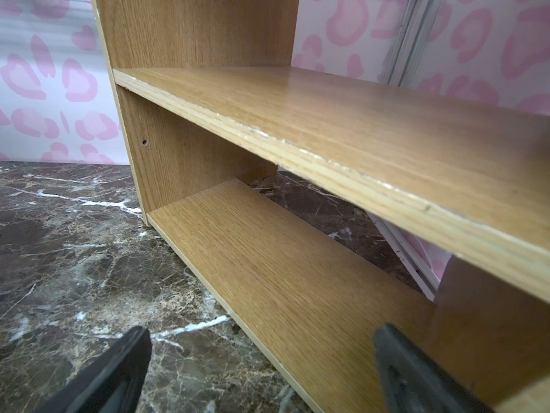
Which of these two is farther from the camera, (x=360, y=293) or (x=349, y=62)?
(x=349, y=62)

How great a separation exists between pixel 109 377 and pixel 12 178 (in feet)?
1.561

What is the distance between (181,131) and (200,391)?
9.75 inches

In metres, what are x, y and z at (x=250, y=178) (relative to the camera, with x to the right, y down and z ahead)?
(-0.046, -0.047, 0.416)

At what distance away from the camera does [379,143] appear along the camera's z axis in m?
0.111

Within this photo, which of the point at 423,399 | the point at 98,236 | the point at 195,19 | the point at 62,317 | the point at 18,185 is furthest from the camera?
the point at 18,185

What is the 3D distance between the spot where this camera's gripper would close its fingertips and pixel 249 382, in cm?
11.5

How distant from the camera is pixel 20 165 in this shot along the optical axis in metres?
0.379

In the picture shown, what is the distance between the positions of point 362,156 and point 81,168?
1.611 ft

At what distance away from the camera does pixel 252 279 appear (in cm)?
22.9

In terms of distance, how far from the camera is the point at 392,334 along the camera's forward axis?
8.7 centimetres

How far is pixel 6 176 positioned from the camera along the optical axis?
34.7cm

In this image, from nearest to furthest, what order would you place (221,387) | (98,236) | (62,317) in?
1. (221,387)
2. (62,317)
3. (98,236)

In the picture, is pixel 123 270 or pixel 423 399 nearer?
pixel 423 399

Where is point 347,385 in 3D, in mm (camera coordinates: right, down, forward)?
(52, 120, 170)

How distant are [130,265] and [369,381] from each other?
248 millimetres

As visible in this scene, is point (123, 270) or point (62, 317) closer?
point (62, 317)

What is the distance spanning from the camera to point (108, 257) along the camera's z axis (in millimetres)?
250

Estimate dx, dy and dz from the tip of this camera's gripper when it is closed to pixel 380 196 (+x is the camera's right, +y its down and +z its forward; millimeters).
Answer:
(41, -54, -14)

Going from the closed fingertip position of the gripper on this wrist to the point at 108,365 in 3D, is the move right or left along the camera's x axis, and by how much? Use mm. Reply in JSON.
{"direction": "left", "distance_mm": 45}

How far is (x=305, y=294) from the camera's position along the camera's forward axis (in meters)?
0.224

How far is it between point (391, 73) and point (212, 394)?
19.81 inches

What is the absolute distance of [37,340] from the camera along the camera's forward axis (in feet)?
0.579

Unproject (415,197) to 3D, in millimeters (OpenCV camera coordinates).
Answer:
(43, -3, 74)

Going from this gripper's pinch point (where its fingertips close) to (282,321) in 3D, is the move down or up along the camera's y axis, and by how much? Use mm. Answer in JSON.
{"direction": "down", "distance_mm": 41}

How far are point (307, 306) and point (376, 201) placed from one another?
0.159m

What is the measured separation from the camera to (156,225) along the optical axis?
0.273 meters
